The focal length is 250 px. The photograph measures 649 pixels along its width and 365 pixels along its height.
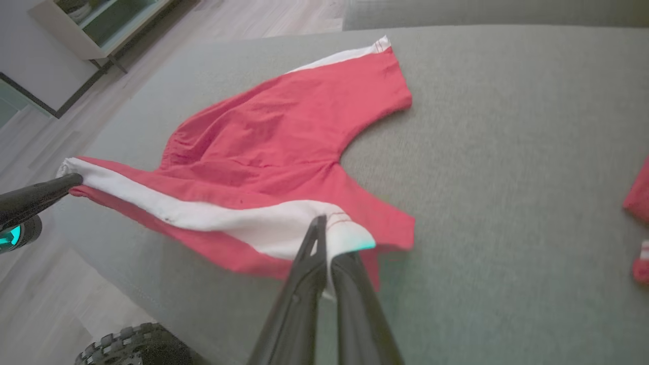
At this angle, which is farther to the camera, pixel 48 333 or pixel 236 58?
pixel 48 333

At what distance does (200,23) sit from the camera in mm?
1723

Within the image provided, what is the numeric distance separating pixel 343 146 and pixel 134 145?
0.37m

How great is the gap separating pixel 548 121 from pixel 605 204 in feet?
0.28

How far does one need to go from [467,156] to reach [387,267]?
0.12 m

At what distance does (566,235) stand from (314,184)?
0.20 metres

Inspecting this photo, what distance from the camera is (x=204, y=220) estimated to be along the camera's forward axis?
17.7cm

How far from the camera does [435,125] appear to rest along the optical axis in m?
0.25

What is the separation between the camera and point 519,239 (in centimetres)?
18.2

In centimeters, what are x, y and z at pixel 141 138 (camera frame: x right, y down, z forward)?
(-30.6, -10.8, 41.0)

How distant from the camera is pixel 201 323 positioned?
0.25m

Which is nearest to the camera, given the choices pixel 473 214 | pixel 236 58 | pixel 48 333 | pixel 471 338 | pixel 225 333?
pixel 471 338

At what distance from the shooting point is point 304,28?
1233 millimetres

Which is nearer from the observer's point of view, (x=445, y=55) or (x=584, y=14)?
(x=445, y=55)

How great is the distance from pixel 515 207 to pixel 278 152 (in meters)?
0.23

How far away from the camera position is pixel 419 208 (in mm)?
213

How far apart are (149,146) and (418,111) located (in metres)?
0.40

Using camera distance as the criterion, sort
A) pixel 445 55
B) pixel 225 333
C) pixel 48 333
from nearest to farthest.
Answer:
pixel 225 333
pixel 445 55
pixel 48 333

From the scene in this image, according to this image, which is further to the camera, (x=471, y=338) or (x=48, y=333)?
(x=48, y=333)

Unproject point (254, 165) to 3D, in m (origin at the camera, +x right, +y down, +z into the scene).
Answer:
(-0.080, -0.043, 0.282)

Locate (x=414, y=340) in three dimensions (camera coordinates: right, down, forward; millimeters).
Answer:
(65, 99, 179)

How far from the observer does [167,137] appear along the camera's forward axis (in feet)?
1.25

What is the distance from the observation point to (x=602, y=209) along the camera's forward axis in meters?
0.17
